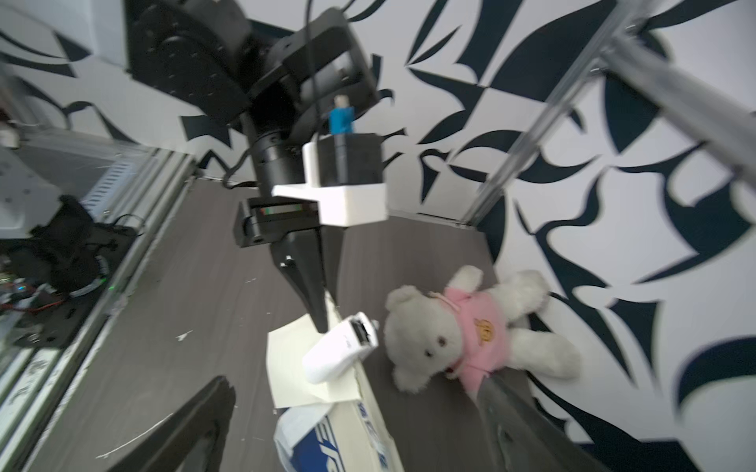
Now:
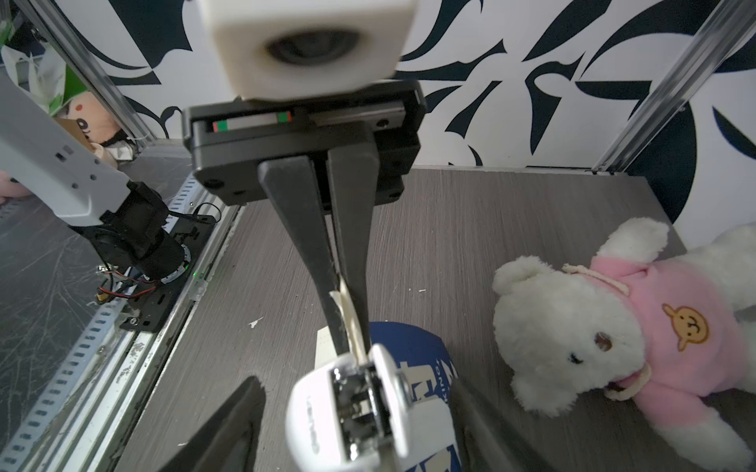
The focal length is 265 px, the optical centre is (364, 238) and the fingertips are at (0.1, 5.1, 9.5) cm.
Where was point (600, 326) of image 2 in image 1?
[442, 332]
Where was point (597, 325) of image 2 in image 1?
[440, 331]
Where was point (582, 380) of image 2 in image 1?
[432, 367]
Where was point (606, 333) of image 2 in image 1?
[443, 336]
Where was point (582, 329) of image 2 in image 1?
[433, 334]
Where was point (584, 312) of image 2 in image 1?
[435, 323]
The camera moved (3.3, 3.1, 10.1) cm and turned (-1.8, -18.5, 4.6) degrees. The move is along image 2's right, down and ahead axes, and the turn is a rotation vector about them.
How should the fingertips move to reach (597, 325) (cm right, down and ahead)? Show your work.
In image 1: (440, 331)
Lens distortion: small
Without the rotation = (440, 331) rotated by (1.8, 18.5, -4.6) degrees = (553, 325)
Disparity in x = 553 − 597 = -44 px
Pixels from centre = 553 − 364 = 189 px
Depth = (focal length × move right − pixels from centre × move ahead) / disparity = (265 × 3.3 − 189 × 10.1) / (-44) = (874.5 − 1908.9) / (-44) = -1034.4 / (-44) = 23.5 cm
Right of the camera ≈ 20.8 cm
Down from the camera ≈ 7.3 cm
Offset = (right, down, depth) − fingertips = (20.8, 7.3, 23.5) − (0.1, 5.1, 9.5) = (20.7, 2.2, 14.0) cm
Between the fingers? no
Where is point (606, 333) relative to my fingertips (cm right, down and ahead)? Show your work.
In image 1: (443, 336)
Lens distortion: small
Without the rotation = (443, 336) rotated by (1.8, 18.5, -4.6) degrees = (558, 331)
Disparity in x = 558 − 606 = -48 px
Pixels from centre = 558 − 364 = 194 px
Depth = (focal length × move right − pixels from centre × move ahead) / disparity = (265 × 3.3 − 194 × 10.1) / (-48) = (874.5 − 1959.4) / (-48) = -1084.9 / (-48) = 22.6 cm
Right of the camera ≈ 20.8 cm
Down from the camera ≈ 7.7 cm
Offset = (right, down, depth) − fingertips = (20.8, 7.7, 22.6) − (0.1, 5.1, 9.5) = (20.7, 2.6, 13.1) cm
Between the fingers? no
